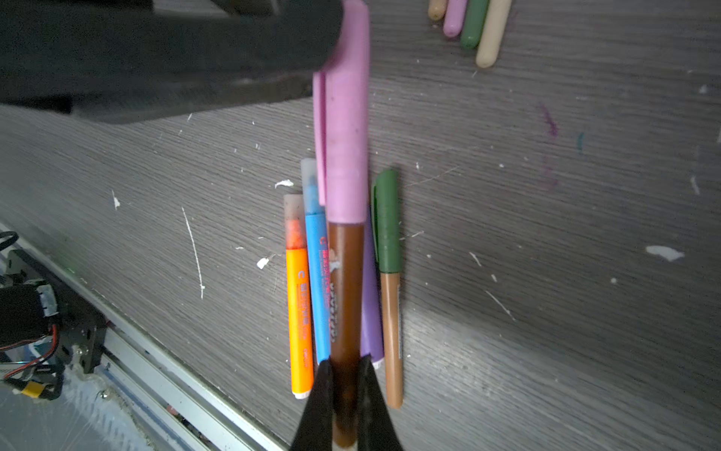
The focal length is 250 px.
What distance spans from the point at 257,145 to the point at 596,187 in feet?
0.692

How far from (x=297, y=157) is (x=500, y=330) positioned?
16.6 cm

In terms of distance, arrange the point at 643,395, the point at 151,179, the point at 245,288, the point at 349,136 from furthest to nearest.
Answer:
the point at 151,179
the point at 245,288
the point at 643,395
the point at 349,136

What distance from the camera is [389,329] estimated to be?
15.4 cm

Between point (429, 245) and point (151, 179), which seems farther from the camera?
point (151, 179)

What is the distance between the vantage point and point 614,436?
0.126 m

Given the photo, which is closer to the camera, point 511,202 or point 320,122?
point 320,122

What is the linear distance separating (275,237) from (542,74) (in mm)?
188

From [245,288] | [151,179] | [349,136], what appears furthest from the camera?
[151,179]

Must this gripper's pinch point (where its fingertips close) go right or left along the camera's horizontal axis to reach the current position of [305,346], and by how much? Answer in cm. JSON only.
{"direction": "left", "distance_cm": 2.7}

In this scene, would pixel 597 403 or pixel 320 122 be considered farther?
pixel 597 403

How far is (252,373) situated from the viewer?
0.205 m

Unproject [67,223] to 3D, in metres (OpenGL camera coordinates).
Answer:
(-0.327, 0.005, -0.296)

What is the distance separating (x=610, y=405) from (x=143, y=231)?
362mm

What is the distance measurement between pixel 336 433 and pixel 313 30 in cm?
9.1

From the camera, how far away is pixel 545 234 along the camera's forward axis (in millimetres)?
133

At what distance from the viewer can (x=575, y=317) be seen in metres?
0.130

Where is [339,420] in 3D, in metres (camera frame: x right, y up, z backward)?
(-0.002, -0.046, -0.064)

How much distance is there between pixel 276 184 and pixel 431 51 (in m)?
0.131

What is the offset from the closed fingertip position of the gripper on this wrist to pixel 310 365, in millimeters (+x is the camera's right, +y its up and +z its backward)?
(-24, -40, -83)

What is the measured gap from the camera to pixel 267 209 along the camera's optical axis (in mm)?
196

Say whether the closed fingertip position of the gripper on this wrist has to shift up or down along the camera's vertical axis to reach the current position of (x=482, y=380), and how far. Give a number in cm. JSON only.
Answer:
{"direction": "down", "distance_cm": 3.2}

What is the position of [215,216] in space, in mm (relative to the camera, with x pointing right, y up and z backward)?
(-111, 9, -214)

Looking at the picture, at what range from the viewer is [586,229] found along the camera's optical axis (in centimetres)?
12.7

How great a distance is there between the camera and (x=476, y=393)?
0.483ft

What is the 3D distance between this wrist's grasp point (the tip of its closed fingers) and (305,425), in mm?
33

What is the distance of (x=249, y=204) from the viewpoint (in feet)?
0.660
